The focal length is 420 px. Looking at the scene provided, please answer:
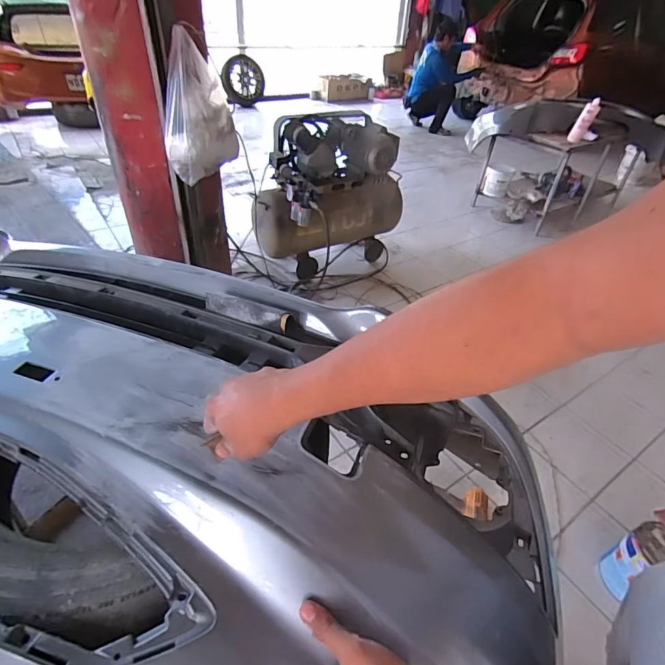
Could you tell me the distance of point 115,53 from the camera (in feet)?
3.960

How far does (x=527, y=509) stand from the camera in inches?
24.57

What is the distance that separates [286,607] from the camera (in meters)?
0.390

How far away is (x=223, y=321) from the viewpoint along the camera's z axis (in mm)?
655

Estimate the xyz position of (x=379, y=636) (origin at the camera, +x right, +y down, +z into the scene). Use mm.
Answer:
(44, 285, 391)

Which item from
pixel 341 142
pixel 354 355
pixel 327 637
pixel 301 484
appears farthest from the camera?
pixel 341 142

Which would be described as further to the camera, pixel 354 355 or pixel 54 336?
pixel 54 336

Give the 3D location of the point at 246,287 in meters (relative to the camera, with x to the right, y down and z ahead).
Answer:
(-0.147, -0.078, 0.715)

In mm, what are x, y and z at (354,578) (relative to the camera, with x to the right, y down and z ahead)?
(22, 239, 405)

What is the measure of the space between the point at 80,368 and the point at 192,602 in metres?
0.317

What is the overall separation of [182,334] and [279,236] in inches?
62.99

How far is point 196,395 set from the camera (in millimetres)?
507

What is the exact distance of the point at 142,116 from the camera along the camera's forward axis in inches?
51.95

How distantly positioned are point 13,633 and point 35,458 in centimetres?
16.8

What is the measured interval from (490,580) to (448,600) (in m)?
0.075

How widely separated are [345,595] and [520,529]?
34.5cm

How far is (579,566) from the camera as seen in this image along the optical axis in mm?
1307

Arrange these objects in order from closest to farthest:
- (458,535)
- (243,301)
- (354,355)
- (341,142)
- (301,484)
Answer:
(354,355), (301,484), (458,535), (243,301), (341,142)

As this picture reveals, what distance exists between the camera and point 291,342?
2.077ft

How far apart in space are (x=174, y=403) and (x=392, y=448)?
27.8 centimetres

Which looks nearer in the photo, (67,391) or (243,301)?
(67,391)

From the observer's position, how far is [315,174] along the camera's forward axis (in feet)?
7.271

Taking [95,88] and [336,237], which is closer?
[95,88]
